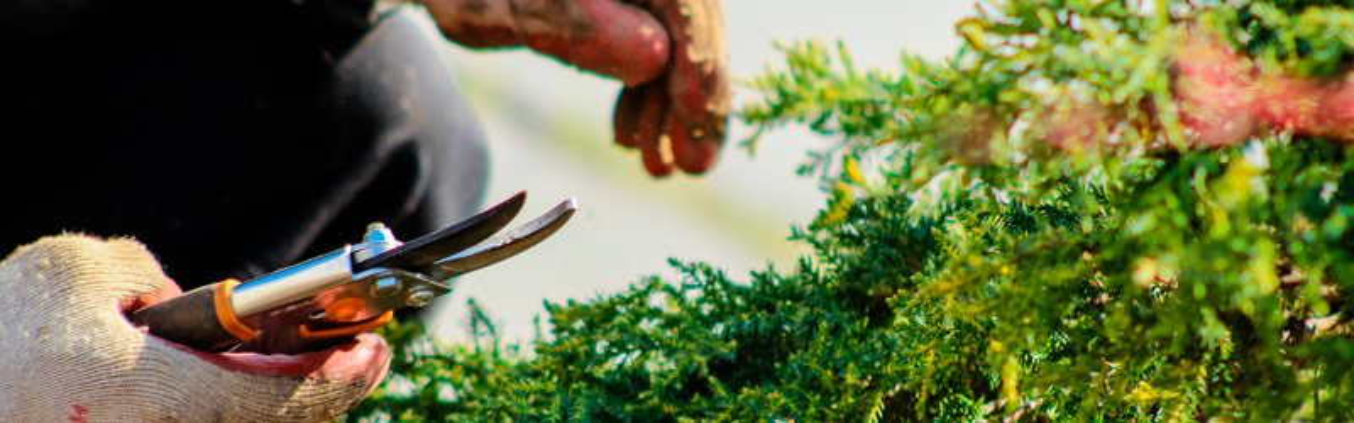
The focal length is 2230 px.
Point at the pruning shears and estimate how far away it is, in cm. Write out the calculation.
Pixel: (344, 286)
Opposite edges: (154, 334), (571, 215)
Apparent size = √((571 − 154)² + (334 − 215)²) = 434 px
Physical size ≈ 15.5 cm
Depth = focal length × physical size ÷ apparent size = 2230 × 15.5 ÷ 434 = 79.6 cm
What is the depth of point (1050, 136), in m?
0.685
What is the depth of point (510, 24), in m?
0.974
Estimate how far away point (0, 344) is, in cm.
80.5
